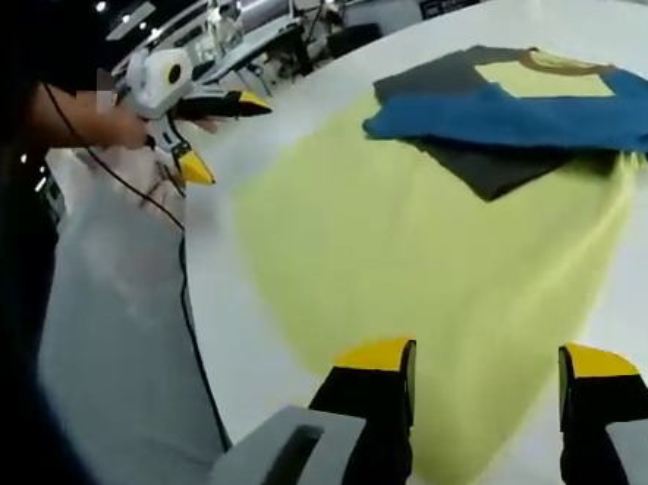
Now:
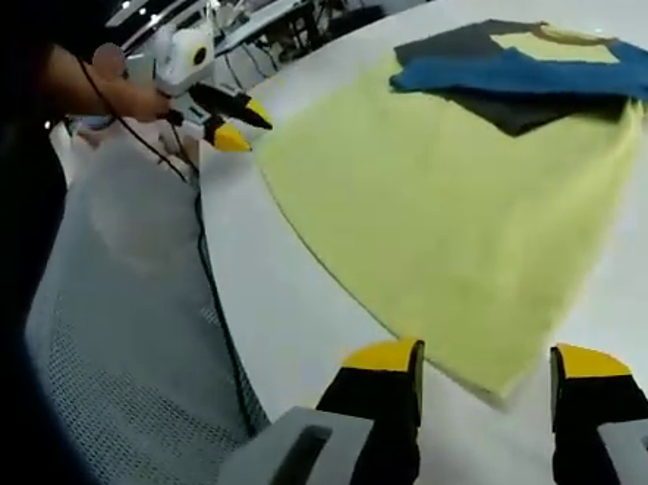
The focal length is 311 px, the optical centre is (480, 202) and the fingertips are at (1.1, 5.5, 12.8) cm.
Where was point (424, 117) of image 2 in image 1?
[395, 173]
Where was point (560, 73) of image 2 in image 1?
[544, 119]
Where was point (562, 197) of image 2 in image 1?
[540, 279]
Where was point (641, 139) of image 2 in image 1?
[635, 197]
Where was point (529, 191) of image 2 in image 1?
[503, 272]
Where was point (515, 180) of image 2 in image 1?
[485, 260]
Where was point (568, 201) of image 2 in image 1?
[546, 284]
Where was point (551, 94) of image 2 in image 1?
[532, 148]
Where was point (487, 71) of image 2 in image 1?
[464, 115]
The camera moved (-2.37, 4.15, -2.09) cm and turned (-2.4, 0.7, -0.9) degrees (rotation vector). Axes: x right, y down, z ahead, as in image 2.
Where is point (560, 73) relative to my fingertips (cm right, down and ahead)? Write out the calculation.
Same point in image 1: (544, 119)
Lens distortion: too large to triangulate
Depth by eye ≈ 26.8 cm
Right of the camera ≈ 7.6 cm
Down from the camera ≈ -12.1 cm
From the fingertips = (right, down, depth) - fingertips = (7.6, -12.1, 26.8) - (1.1, 5.5, 12.8) = (6.5, -17.6, 14.0) cm
If I closed now, would that point be between the fingertips? no
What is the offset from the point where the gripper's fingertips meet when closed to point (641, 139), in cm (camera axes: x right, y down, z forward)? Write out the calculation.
Same point in image 1: (635, 197)
Lens distortion: too large to triangulate
Depth by eye ≈ 21.8 cm
Right of the camera ≈ 12.7 cm
Down from the camera ≈ -4.9 cm
From the fingertips = (right, down, depth) - fingertips = (12.7, -4.9, 21.8) - (1.1, 5.5, 12.8) = (11.6, -10.4, 9.0) cm
If I closed now, would that point be between the fingertips? no
